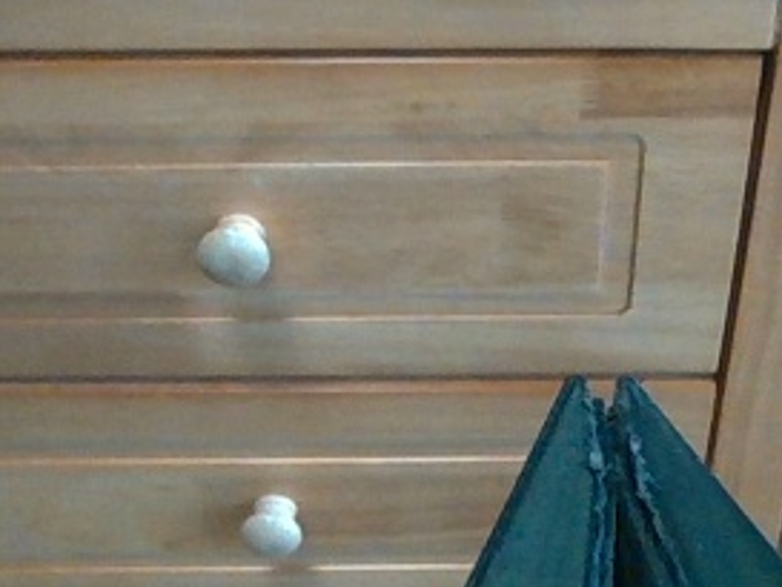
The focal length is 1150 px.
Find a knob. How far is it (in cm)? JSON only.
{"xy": [233, 250], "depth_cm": 39.5}
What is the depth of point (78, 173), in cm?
39.9
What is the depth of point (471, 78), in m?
0.381
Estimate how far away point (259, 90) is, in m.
0.383
